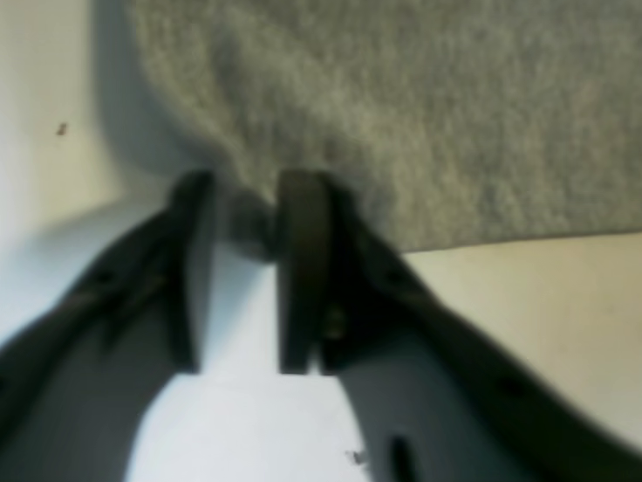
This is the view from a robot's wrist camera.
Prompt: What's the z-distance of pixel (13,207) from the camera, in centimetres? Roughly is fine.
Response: 11

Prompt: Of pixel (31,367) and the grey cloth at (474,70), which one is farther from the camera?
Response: grey cloth at (474,70)

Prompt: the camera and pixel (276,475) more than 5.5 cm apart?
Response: Yes

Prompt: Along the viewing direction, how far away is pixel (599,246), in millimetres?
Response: 163

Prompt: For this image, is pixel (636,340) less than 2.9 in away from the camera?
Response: No

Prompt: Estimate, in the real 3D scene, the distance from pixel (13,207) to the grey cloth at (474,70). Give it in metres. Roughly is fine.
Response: 0.13

